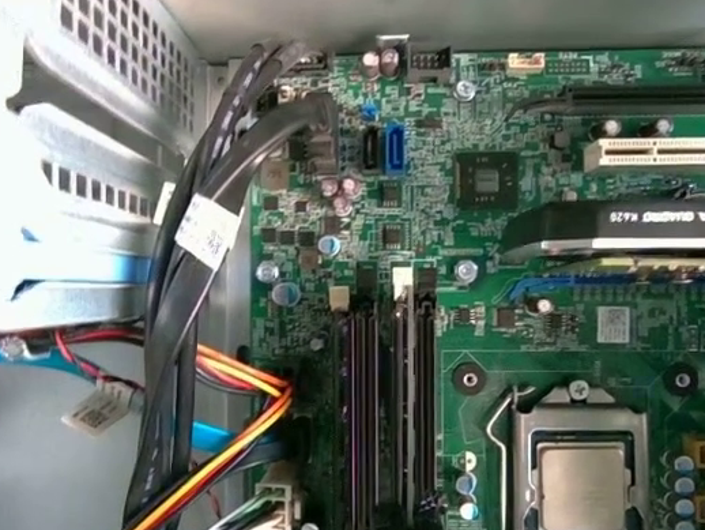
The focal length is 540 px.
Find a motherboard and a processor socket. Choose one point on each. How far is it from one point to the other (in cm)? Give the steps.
Motherboard: at (517, 308), depth ≈ 19.1 cm
Processor socket: at (581, 454), depth ≈ 18.5 cm
Gap in the image plane ≈ 5.4 cm
Depth gap = 19.1 − 18.5 = 0.6 cm
Straight-line distance = √(gap in the image plane² + depth gap²) = √(5.4² + 0.6²) = 5.4 cm
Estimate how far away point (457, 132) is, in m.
0.191
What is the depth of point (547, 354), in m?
0.191
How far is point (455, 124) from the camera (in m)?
0.191
